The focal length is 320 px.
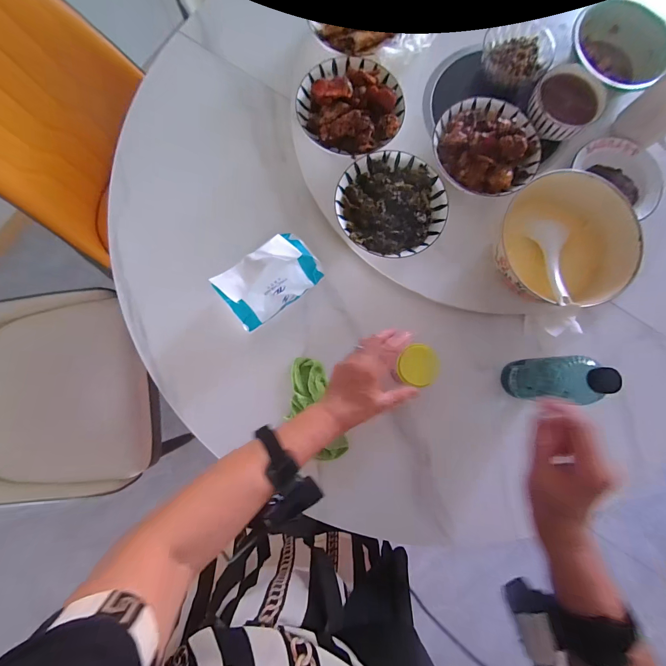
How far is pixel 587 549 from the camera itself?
0.979ft

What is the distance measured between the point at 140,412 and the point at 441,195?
0.865m

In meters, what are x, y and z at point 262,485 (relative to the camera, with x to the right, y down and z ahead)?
(-0.074, 0.162, 0.344)

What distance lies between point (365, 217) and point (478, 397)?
0.361m

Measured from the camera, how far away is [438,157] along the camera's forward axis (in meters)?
0.537

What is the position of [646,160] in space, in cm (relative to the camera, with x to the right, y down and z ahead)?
(54.8, -30.1, 56.7)

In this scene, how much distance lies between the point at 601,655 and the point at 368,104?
0.737 metres

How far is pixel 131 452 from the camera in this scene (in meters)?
0.843

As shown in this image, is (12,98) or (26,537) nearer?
(12,98)

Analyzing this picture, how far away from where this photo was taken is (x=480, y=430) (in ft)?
1.764

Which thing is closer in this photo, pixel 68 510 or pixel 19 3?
pixel 19 3

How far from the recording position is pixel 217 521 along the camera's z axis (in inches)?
12.15

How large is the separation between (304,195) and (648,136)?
0.602m

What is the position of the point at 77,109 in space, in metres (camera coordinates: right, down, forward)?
(-0.609, -0.532, 0.773)

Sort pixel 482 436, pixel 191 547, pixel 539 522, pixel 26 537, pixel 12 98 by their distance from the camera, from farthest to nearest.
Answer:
1. pixel 26 537
2. pixel 12 98
3. pixel 482 436
4. pixel 539 522
5. pixel 191 547

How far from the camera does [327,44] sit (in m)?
0.581

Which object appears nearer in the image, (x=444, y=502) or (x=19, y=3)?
(x=444, y=502)

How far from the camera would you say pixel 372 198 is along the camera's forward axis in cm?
52.0

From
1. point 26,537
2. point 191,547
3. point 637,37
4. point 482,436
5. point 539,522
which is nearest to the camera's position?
point 191,547

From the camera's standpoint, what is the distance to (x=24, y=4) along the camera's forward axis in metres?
0.629

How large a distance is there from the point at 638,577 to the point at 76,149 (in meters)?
2.350

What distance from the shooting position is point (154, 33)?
97.6 centimetres

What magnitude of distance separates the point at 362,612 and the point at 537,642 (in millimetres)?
194
